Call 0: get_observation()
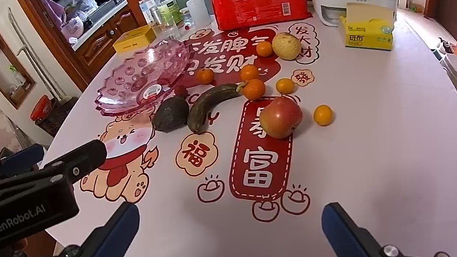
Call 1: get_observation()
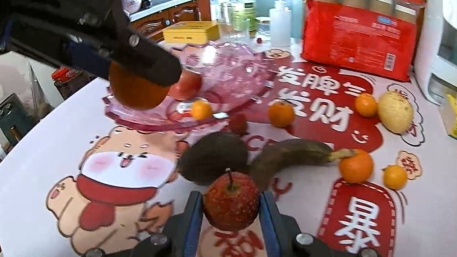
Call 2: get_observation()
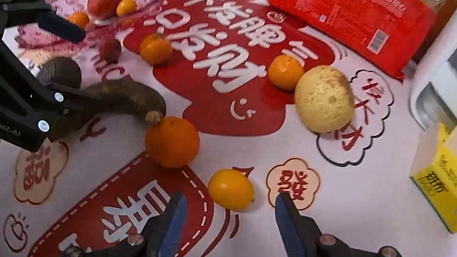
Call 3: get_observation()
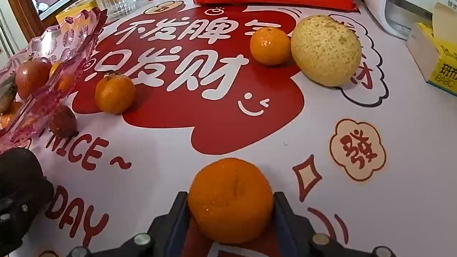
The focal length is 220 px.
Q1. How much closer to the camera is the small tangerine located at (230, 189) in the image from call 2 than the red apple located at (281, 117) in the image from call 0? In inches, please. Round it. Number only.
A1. 6

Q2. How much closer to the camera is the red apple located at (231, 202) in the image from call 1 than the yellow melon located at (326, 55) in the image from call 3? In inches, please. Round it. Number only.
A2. 2

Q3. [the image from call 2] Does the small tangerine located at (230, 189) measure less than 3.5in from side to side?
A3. yes

